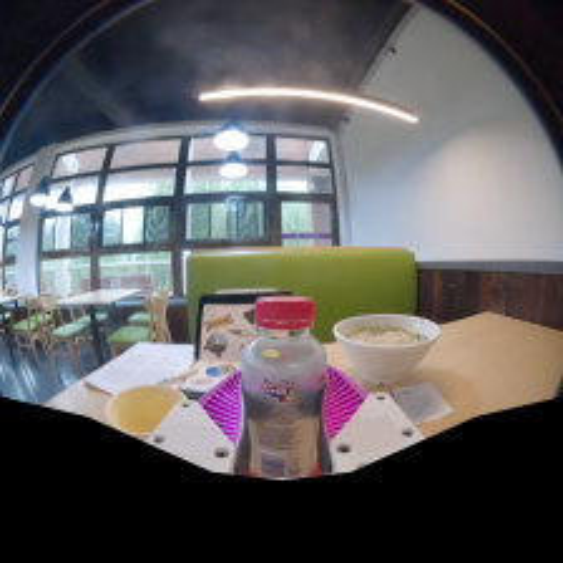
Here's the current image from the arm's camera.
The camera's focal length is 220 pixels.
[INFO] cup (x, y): [144, 408]
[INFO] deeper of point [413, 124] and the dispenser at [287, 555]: not in this picture
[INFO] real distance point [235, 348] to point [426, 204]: 161 cm
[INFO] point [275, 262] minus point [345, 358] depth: 60 cm
